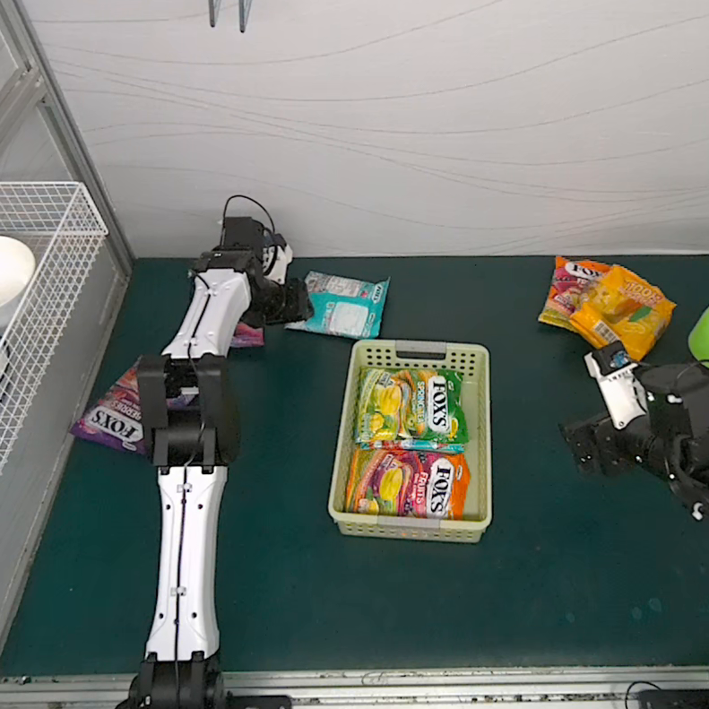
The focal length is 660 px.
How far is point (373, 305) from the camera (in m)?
1.156
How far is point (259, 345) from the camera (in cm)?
111.0
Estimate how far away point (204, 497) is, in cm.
70.1
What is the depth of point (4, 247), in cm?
72.0
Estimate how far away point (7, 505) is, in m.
0.895
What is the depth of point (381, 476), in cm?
93.6
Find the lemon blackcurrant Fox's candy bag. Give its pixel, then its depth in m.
(423, 483), 0.930 m
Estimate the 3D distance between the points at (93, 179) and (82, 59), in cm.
20.9
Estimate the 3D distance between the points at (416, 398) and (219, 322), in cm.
34.8
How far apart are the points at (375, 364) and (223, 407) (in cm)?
37.4
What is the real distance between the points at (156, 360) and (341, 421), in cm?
29.8
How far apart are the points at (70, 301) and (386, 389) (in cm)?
45.5
